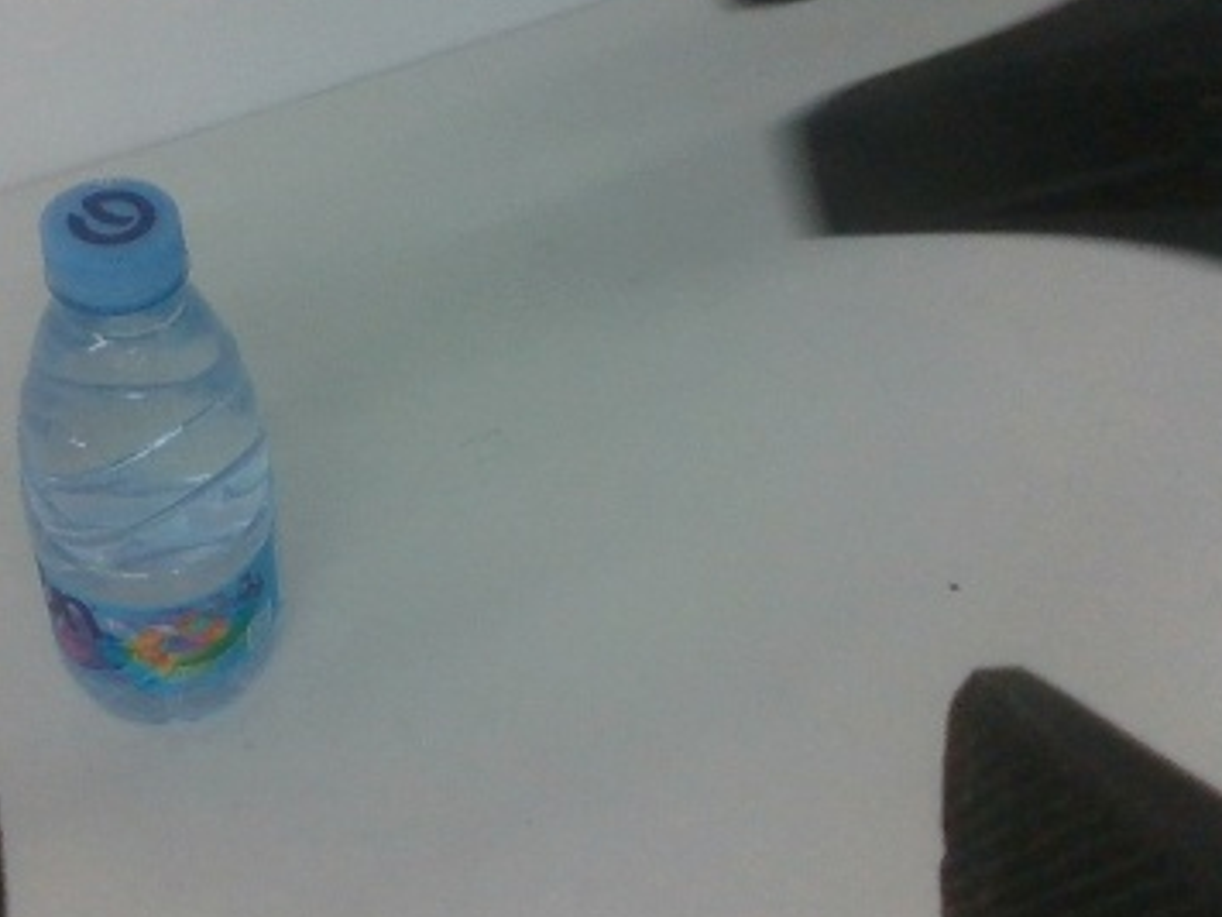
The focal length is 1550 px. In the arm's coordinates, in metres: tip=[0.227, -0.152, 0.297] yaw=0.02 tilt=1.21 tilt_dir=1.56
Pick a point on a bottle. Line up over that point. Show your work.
Bottle: at (152, 458)
Where the gripper would land: below the picture
Error right in the picture ≈ -0.063 m
Error up in the picture ≈ 0.206 m
Picture right, in the arm's axes = (cos(yaw), sin(yaw)) = (cos(0.02), sin(0.02)) = (1.000, 0.020)
Picture up, in the arm's axes = (-sin(yaw), cos(yaw)) = (-0.020, 1.000)
Move = error right × picture right + error up × picture up = -0.063 × (1.000, 0.020) + 0.206 × (-0.020, 1.000) = (-0.067, 0.205) m
New position = tip + move = (0.227, -0.152) + (-0.067, 0.205) = (0.160, 0.053) m
Distance to move = √((-0.067)² + 0.205²) = 0.216 m
Lined up before moving (within 0.02 m)? 0.216 ≥ 0.02, so no
